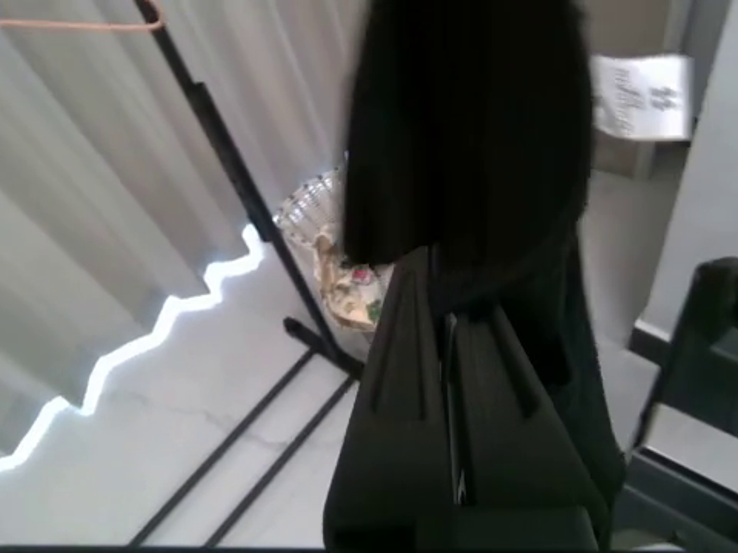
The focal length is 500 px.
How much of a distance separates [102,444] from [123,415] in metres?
0.080

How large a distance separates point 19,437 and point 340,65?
1.369m

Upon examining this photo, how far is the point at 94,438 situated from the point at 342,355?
645mm

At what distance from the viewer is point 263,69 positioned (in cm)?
142.7

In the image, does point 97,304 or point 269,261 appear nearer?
point 97,304

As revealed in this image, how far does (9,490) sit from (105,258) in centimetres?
58.5

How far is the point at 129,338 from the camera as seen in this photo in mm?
1448

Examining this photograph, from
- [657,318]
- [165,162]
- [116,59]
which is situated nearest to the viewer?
[657,318]

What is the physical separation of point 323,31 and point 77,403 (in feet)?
4.112

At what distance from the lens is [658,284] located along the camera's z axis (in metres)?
0.921

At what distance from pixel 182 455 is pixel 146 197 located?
646 mm

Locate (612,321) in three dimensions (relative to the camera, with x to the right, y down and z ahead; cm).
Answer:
(55.6, 10.4, 112.1)

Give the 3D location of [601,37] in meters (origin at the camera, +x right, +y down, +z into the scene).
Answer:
(0.583, -0.598, 1.227)

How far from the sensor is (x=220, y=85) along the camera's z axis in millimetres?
1346

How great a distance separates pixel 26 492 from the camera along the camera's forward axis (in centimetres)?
119.1

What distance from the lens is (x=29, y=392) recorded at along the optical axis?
1.295m

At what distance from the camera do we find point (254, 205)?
86.1 centimetres

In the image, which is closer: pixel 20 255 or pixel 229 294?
pixel 20 255

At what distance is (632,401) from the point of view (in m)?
1.000

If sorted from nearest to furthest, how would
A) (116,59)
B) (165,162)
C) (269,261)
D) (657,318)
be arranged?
(657,318)
(116,59)
(165,162)
(269,261)

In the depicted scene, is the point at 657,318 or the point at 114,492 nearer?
the point at 657,318

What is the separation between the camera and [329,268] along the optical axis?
0.800 metres

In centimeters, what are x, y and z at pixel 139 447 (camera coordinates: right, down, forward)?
(-54.3, 40.7, 120.6)
